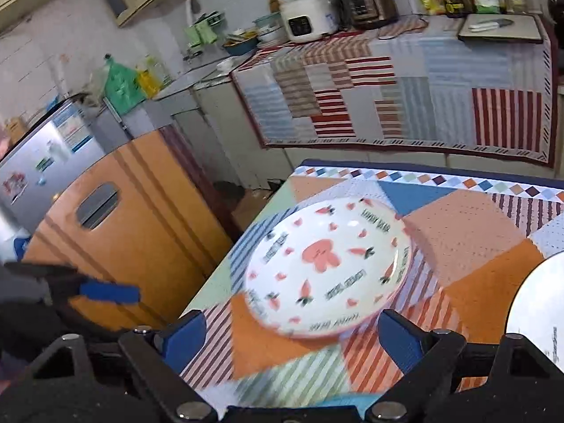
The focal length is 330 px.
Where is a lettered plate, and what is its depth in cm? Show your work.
Location: (332, 264)
Opposite edges: (248, 304), (406, 232)
Size in pixels = √((406 - 248)² + (304 - 232)²) = 174 px
Physical size ≈ 19.4 cm
Distance from the camera = focal length × physical size / size in pixels = 330 × 19.4 / 174 = 36.8 cm
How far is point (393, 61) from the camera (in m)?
0.968
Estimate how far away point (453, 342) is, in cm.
8.5
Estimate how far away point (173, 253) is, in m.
0.617
